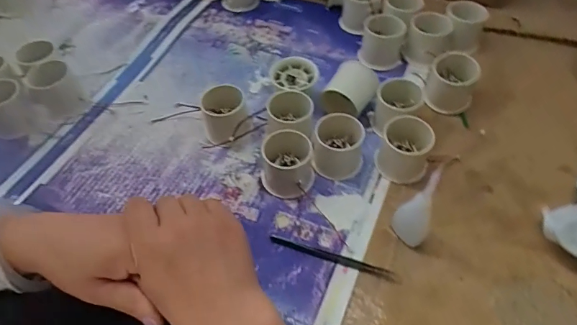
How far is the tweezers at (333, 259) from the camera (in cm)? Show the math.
Opposite edges: (269, 236), (393, 276)
Actual size across the line of sight ≈ 12.4 cm
Size in pixels = √((393 − 269)² + (276 − 236)²) = 130 px
Focal length ≈ 410 px
Distance = focal length × actual size / size in pixels = 410 × 12.4 / 130 = 39.1 cm
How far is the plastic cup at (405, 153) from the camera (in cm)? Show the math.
Opposite edges: (414, 116), (394, 182)
Actual size across the line of sight ≈ 7.5 cm
Size in pixels = √((414 − 394)² + (182 − 116)²) = 69 px
Distance = focal length × actual size / size in pixels = 410 × 7.5 / 69 = 44.6 cm
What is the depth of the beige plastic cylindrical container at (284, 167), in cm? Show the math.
Opposite edges: (287, 129), (287, 198)
Actual size across the line of sight ≈ 7.4 cm
Size in pixels = 198 − 129 = 69 px
Distance = focal length × actual size / size in pixels = 410 × 7.4 / 69 = 44.0 cm
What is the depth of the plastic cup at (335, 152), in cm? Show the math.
Opposite edges: (338, 113), (338, 180)
Actual size across the line of sight ≈ 7.3 cm
Size in pixels = 180 − 113 = 67 px
Distance = focal length × actual size / size in pixels = 410 × 7.3 / 67 = 44.7 cm
